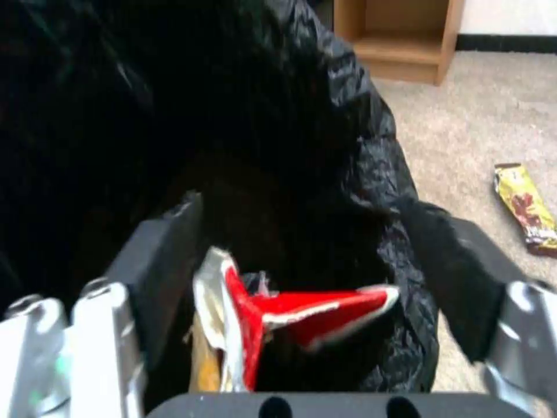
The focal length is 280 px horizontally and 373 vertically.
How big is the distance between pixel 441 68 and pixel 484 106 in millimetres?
175

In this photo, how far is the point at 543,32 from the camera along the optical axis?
98.3 cm

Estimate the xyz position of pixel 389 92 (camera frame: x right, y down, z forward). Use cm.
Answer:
(38.0, -30.1, 96.7)

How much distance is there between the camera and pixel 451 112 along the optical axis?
0.83 m

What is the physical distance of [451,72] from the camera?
1.00 metres

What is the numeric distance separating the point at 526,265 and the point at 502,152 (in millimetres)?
296

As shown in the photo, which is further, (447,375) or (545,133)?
(545,133)

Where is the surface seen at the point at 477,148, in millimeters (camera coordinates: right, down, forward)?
(497, -112, 698)

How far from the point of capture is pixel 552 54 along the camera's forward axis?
3.224 feet

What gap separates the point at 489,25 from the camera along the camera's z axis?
3.458 feet

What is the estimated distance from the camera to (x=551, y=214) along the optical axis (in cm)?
53.4

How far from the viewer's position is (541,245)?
0.48m

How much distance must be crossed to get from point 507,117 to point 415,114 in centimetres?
23.5

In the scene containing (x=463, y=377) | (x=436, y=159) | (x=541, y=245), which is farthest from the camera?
(x=436, y=159)

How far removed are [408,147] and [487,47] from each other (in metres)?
0.68

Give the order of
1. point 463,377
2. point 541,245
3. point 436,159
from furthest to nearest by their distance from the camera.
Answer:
point 436,159 > point 541,245 > point 463,377

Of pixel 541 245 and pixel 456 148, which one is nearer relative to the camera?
pixel 541 245

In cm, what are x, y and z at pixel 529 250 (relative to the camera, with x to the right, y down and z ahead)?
(43.5, 5.5, 48.5)

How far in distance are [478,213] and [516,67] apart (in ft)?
2.25

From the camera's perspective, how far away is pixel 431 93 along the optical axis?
92.1 centimetres

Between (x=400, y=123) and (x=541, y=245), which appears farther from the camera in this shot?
(x=400, y=123)

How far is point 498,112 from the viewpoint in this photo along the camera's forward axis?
794 mm
